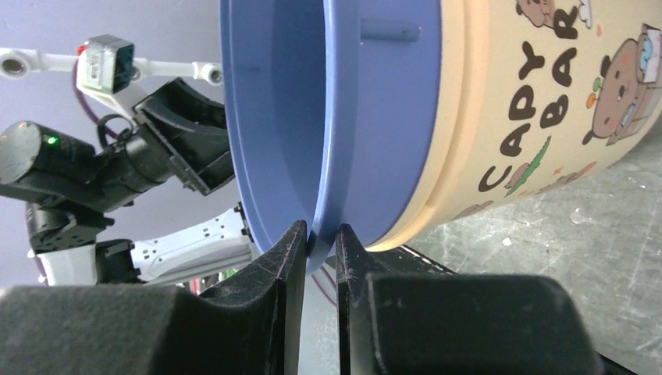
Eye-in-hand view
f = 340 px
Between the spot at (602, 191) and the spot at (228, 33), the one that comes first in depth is the spot at (228, 33).
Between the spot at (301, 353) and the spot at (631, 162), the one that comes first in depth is the spot at (631, 162).
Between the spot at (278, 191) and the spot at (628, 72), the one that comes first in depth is the spot at (628, 72).
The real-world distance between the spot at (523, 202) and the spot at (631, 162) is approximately 104 mm.
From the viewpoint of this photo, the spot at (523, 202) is 384 mm away.
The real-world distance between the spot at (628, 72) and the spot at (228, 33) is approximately 273 mm.
